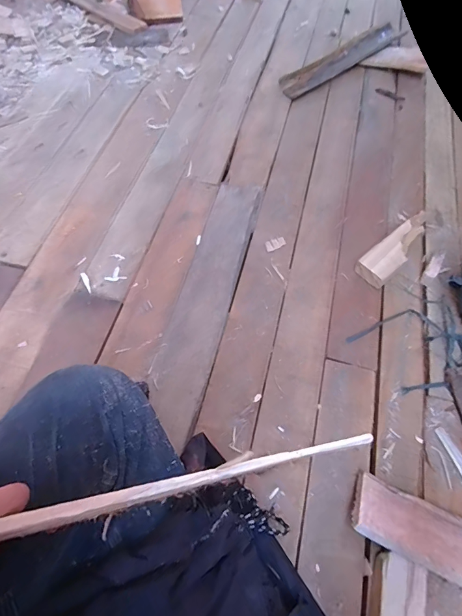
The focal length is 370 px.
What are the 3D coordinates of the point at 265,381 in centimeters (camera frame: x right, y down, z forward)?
(5.5, 11.9, 59.7)

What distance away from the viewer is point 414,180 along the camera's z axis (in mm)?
846

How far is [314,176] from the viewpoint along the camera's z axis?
0.832 meters

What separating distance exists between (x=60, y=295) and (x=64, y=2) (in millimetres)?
1053

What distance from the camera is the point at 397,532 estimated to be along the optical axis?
0.454 meters

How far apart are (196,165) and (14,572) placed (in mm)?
768

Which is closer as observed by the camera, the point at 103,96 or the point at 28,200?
the point at 28,200

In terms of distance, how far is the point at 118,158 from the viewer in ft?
2.766

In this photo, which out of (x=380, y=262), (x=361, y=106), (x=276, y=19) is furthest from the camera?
(x=276, y=19)

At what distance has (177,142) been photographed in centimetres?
87.7

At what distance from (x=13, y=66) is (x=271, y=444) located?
3.759ft

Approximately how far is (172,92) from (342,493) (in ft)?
3.266

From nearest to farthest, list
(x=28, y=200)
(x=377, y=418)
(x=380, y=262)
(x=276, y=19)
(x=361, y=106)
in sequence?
(x=377, y=418) < (x=380, y=262) < (x=28, y=200) < (x=361, y=106) < (x=276, y=19)

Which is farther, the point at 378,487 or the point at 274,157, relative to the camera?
the point at 274,157

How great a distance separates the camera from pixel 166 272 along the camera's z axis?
694 mm

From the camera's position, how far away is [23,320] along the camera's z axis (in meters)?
0.631

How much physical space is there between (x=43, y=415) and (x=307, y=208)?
0.641 meters

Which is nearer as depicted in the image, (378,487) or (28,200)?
(378,487)

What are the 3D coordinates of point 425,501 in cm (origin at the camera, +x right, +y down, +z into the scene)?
(26.4, 26.2, 50.3)

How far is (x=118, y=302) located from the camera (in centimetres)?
65.7

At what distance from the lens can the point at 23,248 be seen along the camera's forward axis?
2.316 ft

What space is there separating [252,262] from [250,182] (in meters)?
0.224

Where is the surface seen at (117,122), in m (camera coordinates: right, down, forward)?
(-0.278, -0.453, 0.907)
